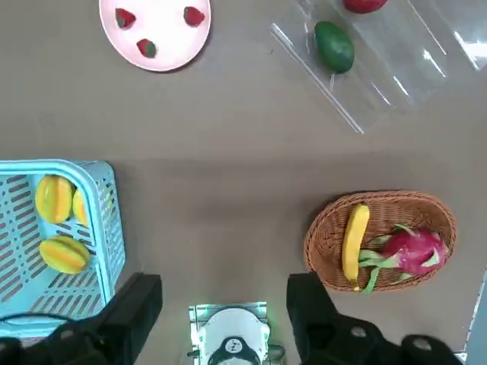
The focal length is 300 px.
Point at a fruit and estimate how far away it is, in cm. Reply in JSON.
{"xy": [333, 43], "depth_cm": 50.1}
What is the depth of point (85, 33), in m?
0.549
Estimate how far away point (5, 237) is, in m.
0.548
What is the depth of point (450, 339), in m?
0.824
